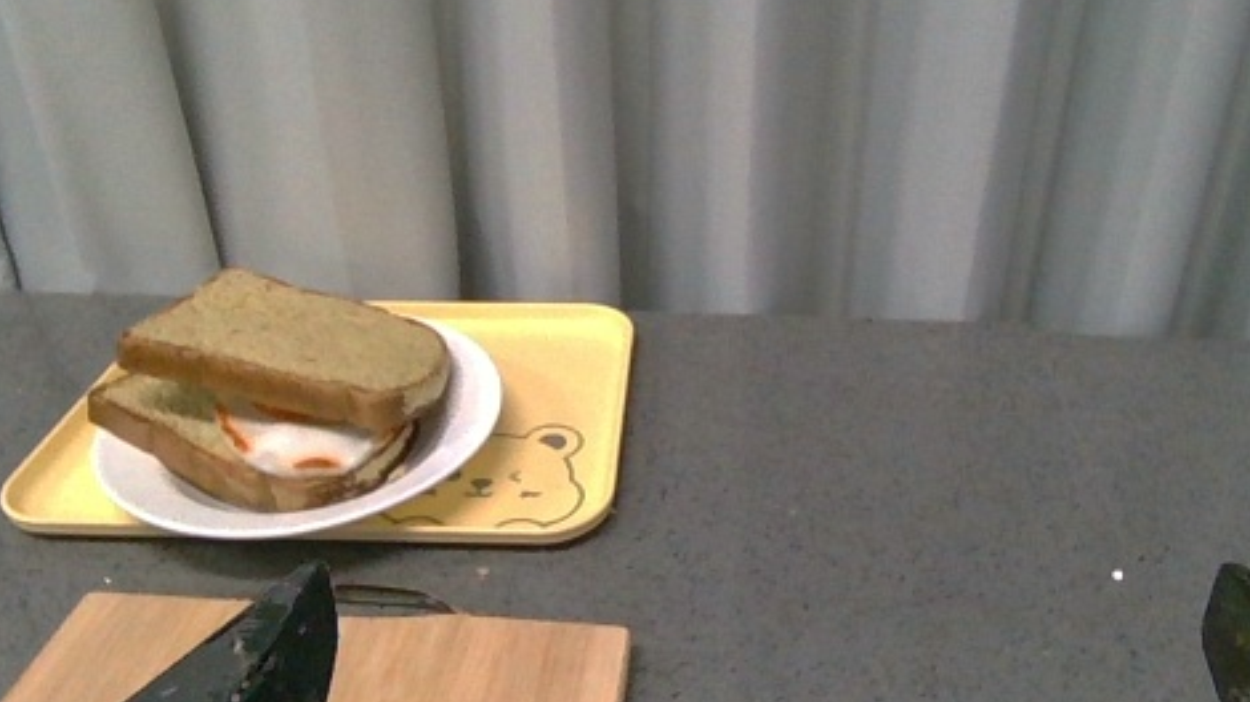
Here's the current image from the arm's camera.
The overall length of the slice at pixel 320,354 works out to 14.6 centimetres.
